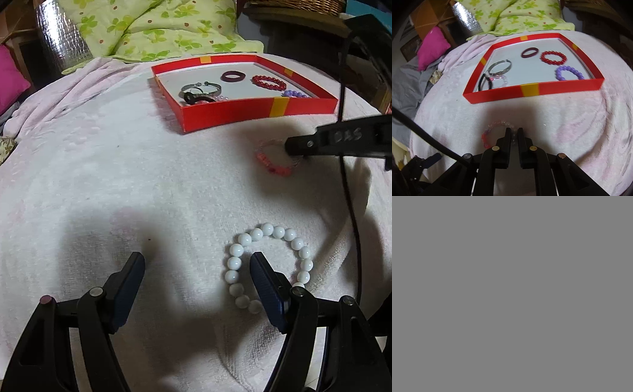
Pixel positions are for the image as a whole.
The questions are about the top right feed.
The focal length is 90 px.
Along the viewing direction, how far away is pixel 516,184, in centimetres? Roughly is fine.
Around 9 centimetres.
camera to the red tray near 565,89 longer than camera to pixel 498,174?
Yes.
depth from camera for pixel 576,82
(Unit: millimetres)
That's 112 millimetres.
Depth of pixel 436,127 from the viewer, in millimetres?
187 millimetres, roughly.
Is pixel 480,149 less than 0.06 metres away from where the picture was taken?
No.
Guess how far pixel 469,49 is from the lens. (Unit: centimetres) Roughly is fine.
It's 41 centimetres away.
